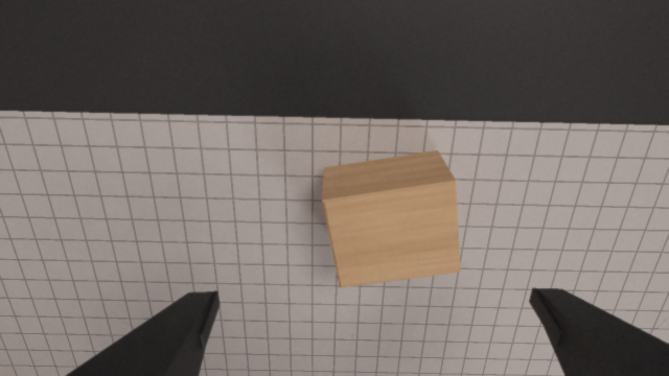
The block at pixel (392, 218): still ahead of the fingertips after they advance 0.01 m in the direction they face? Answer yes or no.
yes
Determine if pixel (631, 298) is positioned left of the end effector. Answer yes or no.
no
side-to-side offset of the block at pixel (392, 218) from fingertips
0.008 m right
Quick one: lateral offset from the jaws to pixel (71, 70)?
0.096 m left
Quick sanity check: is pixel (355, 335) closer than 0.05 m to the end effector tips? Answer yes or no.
no
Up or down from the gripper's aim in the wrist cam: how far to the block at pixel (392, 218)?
0.007 m up
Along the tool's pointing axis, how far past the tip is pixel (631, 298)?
0.053 m
